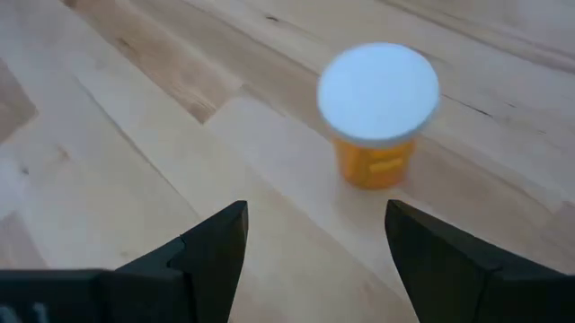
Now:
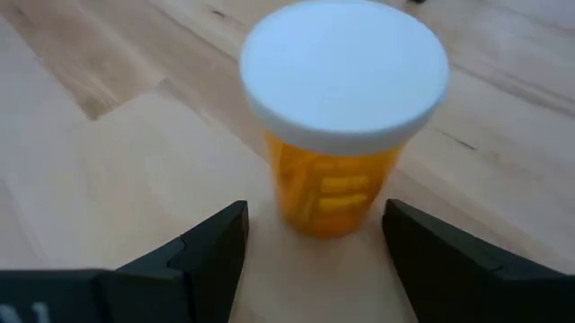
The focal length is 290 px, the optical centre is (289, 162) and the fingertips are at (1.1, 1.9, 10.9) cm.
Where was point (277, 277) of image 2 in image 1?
[345, 218]
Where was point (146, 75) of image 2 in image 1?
[229, 83]
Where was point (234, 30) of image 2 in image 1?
[289, 33]
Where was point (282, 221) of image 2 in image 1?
[344, 180]
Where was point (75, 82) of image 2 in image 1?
[181, 95]
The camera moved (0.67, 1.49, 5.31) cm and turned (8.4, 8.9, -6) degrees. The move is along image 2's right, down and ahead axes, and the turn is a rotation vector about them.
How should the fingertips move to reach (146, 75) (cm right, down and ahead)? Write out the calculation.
Same point in image 1: (229, 83)
Lens distortion: small
Without the rotation = (229, 83) rotated by (-8.4, -8.9, 6) degrees = (189, 117)
Disparity in x = 189 - 146 = 43 px
Pixels from centre = 189 - 289 = -100 px
Depth = (focal length * move right - pixels from centre * move ahead) / disparity = (290 * 0.67 - (-100) * 5.31) / 43 = (194.3 - (-531)) / 43 = 725.3 / 43 = 16.9 cm
Right of the camera = (x - centre x) * depth / focal length = (146 - 289) * 16.9 / 290 = -8.3 cm
Down from the camera = (y - centre y) * depth / focal length = (75 - 162) * 16.9 / 290 = -5.1 cm
Offset = (right, down, depth) - fingertips = (-8.3, -5.1, 16.9) - (1.1, 1.9, 10.9) = (-9.4, -7.0, 6.0) cm
Between the fingers? no
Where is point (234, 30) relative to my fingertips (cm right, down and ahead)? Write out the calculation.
Same point in image 1: (289, 33)
Lens distortion: small
Without the rotation = (289, 33) rotated by (-8.4, -8.9, 6) degrees = (256, 79)
Disparity in y = 79 - 30 = 49 px
Pixels from centre = 79 - 162 = -83 px
Depth = (focal length * move down - pixels from centre * move ahead) / disparity = (290 * 1.49 - (-83) * 5.31) / 49 = (432.1 - (-440.73)) / 49 = 872.83 / 49 = 17.8 cm
Right of the camera = (x - centre x) * depth / focal length = (234 - 289) * 17.8 / 290 = -3.4 cm
Down from the camera = (y - centre y) * depth / focal length = (30 - 162) * 17.8 / 290 = -8.1 cm
Offset = (right, down, depth) - fingertips = (-3.4, -8.1, 17.8) - (1.1, 1.9, 10.9) = (-4.5, -10.0, 6.9) cm
Between the fingers? no
